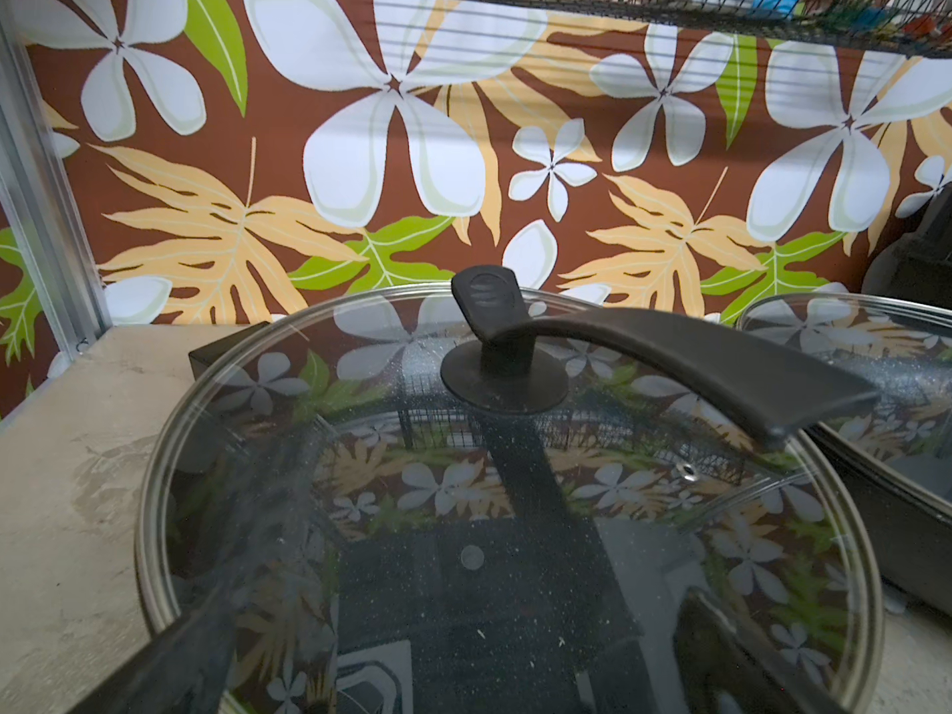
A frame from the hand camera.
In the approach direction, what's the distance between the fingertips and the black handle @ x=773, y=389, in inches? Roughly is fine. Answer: About 1 inch along the axis.
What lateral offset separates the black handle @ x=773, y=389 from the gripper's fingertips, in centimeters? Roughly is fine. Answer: 7 centimeters to the right, approximately.
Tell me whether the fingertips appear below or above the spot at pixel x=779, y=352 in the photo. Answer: The fingertips appear below the spot at pixel x=779, y=352 in the photo.
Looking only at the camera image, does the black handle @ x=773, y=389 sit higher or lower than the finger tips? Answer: The black handle @ x=773, y=389 is higher in the camera image.
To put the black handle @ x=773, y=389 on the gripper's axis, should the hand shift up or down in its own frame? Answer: The gripper should go up.
